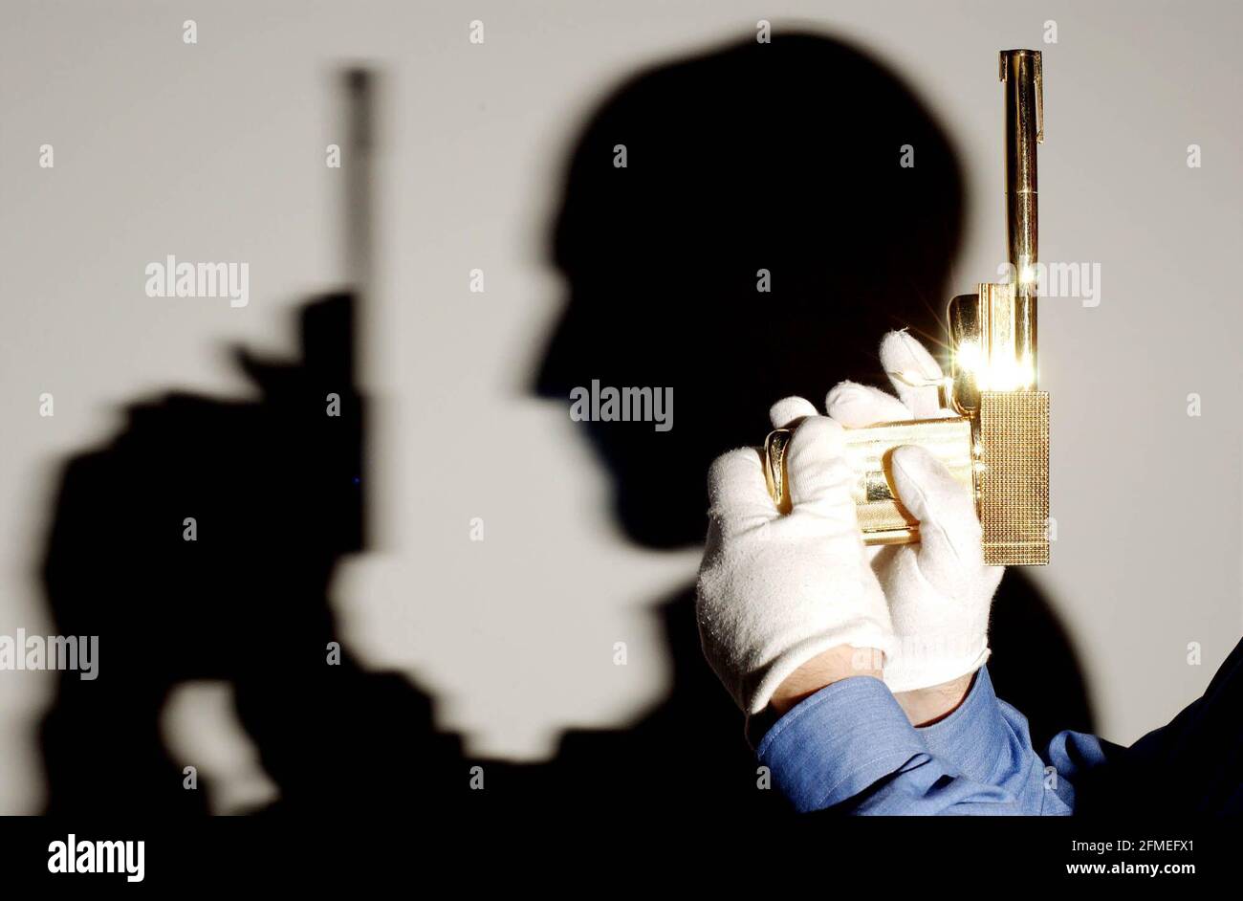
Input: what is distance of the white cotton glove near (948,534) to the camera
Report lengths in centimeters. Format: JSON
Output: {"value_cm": 54}
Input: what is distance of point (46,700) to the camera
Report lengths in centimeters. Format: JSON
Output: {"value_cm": 76}
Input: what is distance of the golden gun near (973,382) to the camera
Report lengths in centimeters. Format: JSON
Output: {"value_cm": 54}
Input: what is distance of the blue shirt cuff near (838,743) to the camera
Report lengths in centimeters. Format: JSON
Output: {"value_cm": 48}
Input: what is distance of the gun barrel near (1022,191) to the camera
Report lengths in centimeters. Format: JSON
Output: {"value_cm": 54}
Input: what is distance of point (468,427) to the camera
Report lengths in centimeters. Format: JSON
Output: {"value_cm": 74}
